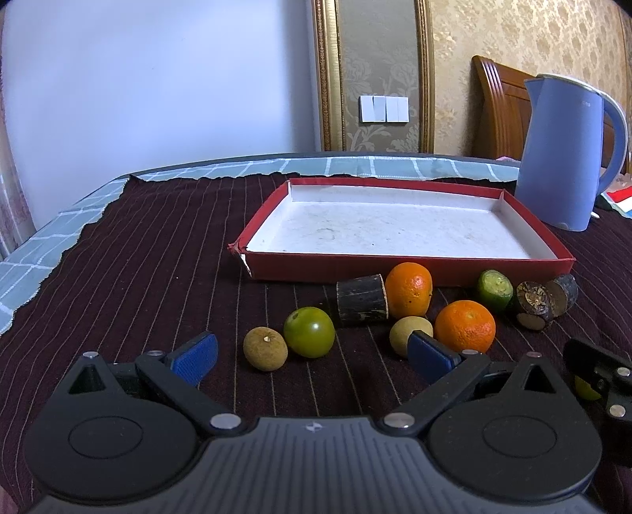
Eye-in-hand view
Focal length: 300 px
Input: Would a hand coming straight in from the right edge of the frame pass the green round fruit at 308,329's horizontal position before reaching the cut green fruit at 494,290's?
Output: no
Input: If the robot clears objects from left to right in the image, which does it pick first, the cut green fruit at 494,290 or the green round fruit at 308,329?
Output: the green round fruit
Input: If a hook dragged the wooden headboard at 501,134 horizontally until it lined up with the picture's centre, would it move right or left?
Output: left
